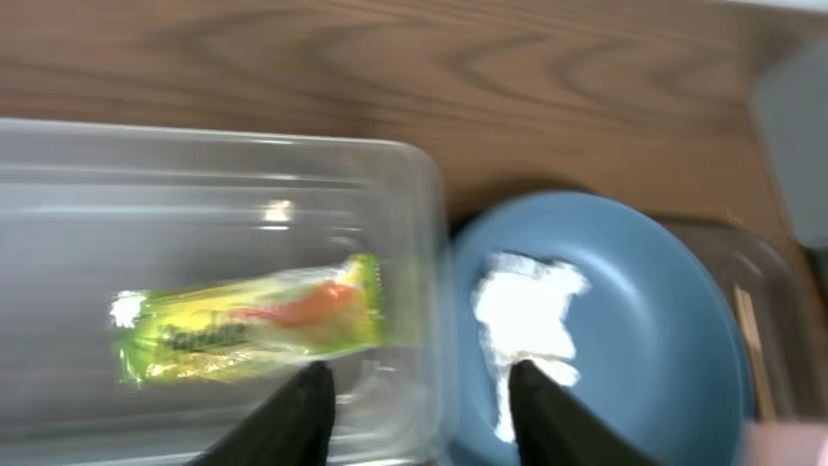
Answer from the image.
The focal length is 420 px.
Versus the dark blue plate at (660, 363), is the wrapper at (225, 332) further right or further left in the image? left
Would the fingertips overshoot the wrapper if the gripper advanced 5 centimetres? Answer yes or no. no
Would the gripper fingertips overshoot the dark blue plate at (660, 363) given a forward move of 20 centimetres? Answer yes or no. yes
